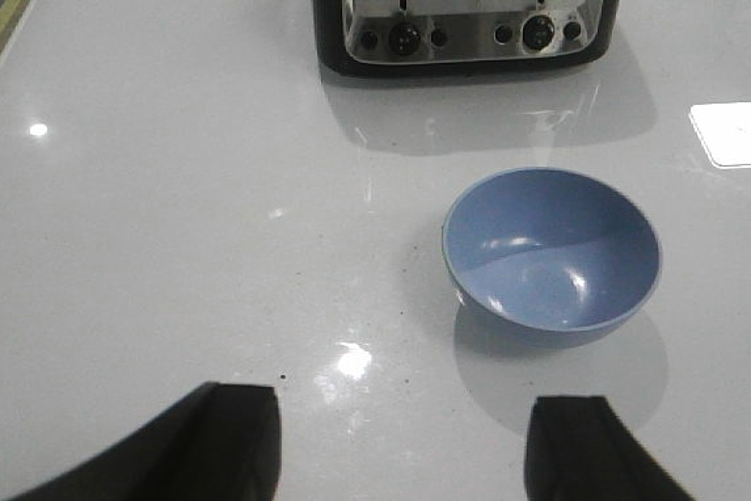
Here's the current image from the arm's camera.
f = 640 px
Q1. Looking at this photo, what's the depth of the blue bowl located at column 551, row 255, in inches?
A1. Close to 18.0 inches.

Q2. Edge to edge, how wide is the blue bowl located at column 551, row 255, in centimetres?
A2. I'd say 13.1 centimetres.

